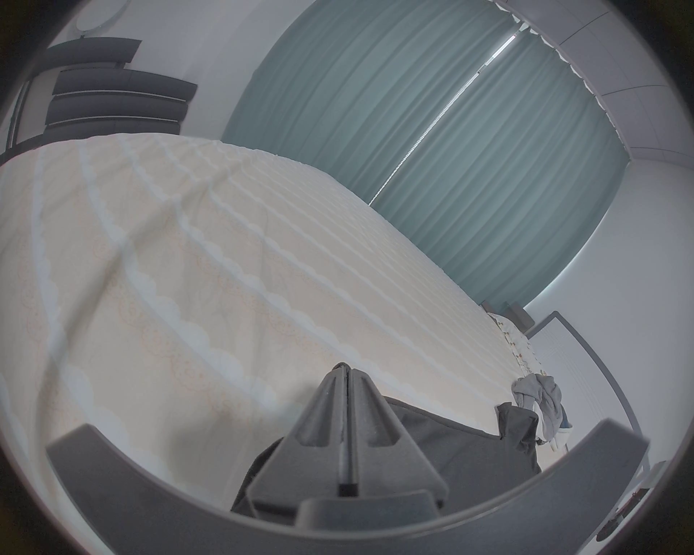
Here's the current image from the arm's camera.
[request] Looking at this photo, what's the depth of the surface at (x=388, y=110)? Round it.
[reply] 1.05 m.
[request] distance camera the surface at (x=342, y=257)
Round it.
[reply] 0.33 m.
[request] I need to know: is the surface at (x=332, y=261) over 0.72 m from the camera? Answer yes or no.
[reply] No.
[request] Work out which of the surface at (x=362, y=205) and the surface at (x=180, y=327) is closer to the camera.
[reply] The surface at (x=180, y=327).
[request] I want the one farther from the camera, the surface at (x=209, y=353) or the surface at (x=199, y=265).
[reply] The surface at (x=199, y=265).
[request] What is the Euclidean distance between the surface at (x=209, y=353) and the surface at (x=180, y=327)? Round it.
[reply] 0.03 m.
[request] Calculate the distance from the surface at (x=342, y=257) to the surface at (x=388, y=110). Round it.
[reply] 1.40 m.
